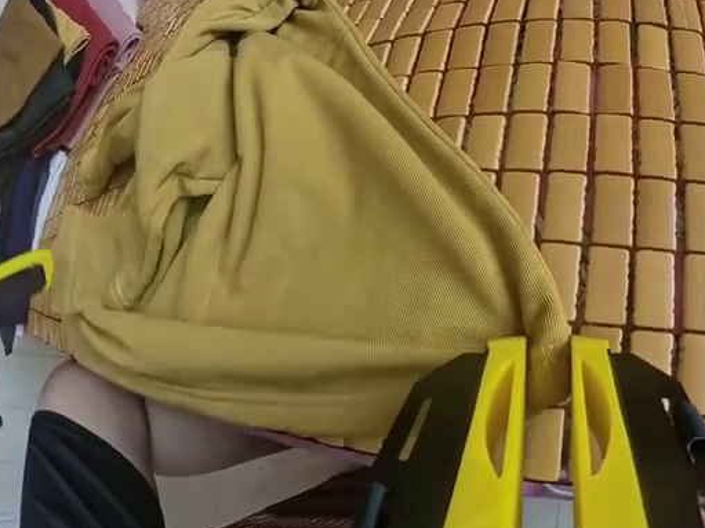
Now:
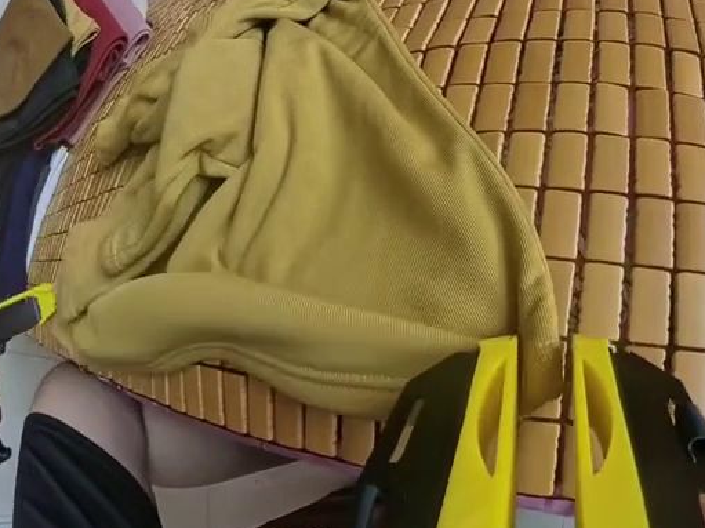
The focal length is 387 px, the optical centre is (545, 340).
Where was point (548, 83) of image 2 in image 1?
[509, 65]
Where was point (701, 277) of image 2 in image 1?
[663, 255]
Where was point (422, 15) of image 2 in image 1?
[393, 5]
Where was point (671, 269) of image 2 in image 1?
[630, 247]
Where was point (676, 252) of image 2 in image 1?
[636, 230]
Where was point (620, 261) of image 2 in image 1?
[577, 240]
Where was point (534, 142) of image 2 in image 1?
[494, 125]
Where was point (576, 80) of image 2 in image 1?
[537, 60]
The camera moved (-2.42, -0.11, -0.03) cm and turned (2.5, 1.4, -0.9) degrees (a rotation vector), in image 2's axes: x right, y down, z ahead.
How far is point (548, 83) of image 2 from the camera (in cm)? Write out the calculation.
Match in image 1: (509, 65)
Lens distortion: too large to triangulate
Depth by eye ≈ 19.6 cm
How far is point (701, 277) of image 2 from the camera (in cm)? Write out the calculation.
Match in image 1: (663, 255)
Lens distortion: too large to triangulate
Depth by eye ≈ 17.5 cm
